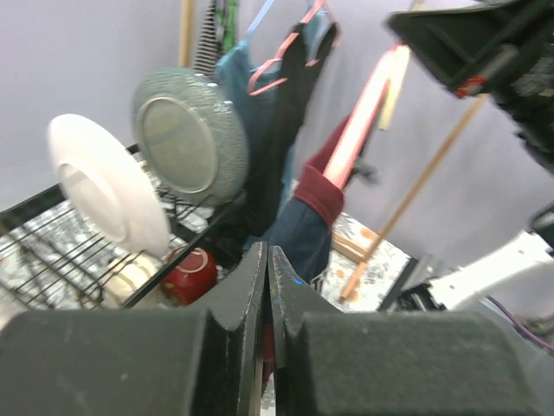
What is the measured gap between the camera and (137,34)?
2.459ft

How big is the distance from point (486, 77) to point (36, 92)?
0.750 m

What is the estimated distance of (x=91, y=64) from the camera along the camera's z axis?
70.9cm

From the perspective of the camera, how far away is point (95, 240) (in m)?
0.702

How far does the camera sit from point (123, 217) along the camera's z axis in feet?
1.234

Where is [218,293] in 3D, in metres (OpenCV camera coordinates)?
(-0.014, 0.022, 0.089)

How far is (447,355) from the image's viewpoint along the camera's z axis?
0.102 ft

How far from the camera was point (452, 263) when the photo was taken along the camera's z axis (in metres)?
0.868

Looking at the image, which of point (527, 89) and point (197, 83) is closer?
point (527, 89)

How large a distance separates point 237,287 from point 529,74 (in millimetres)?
327

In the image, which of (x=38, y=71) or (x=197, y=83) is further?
(x=38, y=71)

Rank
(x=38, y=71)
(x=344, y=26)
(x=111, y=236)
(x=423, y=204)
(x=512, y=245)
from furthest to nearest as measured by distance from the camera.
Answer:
(x=423, y=204) → (x=344, y=26) → (x=38, y=71) → (x=512, y=245) → (x=111, y=236)

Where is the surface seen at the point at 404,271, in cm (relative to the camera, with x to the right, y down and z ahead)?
(33.4, 15.0, 83.9)

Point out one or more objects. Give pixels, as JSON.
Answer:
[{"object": "hanger", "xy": [358, 129]}]

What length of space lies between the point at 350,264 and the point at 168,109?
0.554 m

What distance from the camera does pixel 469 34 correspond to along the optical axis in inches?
11.14

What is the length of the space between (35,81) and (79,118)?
1.367 ft

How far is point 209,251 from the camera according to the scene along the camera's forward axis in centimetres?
68.9
